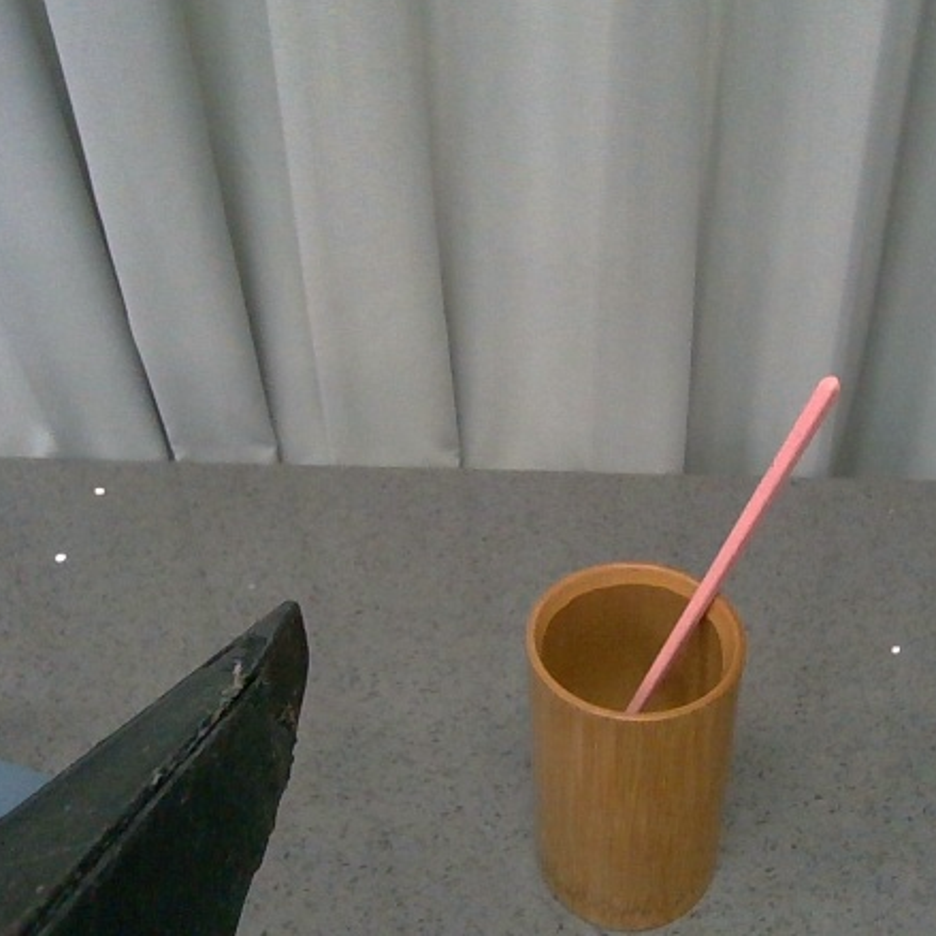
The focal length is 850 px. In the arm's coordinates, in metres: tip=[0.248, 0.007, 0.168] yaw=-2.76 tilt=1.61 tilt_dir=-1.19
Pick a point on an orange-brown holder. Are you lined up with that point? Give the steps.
Orange-brown holder: at (636, 768)
Where the gripper would land, going straight down: below the image
Offset right in the image ≈ 0.011 m
Offset up in the image ≈ 0.128 m
Image right, in the arm's axes = (cos(yaw), sin(yaw)) = (cos(-2.76), sin(-2.76)) = (-0.928, -0.372)
Image up, in the arm's axes = (-sin(yaw), cos(yaw)) = (0.372, -0.928)
Move = offset right × image right + offset up × image up = 0.011 × (-0.928, -0.372) + 0.128 × (0.372, -0.928) = (0.037, -0.123) m
Goal = tip + move = (0.248, 0.007) + (0.037, -0.123) = (0.285, -0.116) m
Length of the move = √(0.037² + (-0.123)²) = 0.128 m
Lined up (within 0.02 m)? 0.128 ≥ 0.02, so no
